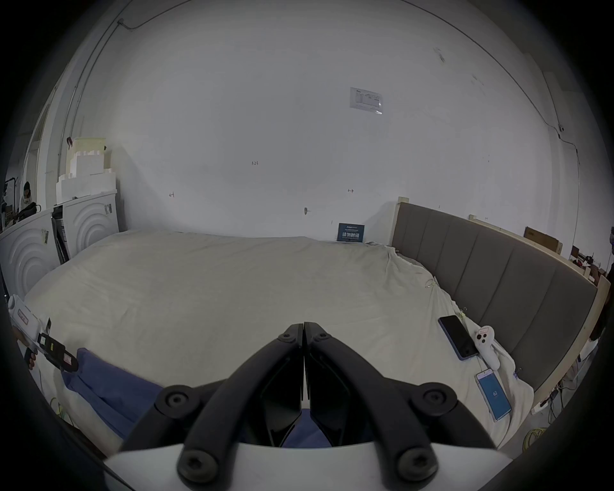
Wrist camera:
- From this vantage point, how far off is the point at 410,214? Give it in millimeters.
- 903 mm
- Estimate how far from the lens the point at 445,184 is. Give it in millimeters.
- 1082 mm
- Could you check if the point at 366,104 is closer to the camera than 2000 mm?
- yes
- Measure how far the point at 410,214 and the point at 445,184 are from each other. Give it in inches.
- 23.6 in
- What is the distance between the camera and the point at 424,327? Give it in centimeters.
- 41.7 cm
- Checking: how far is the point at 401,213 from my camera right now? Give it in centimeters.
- 100.9 cm
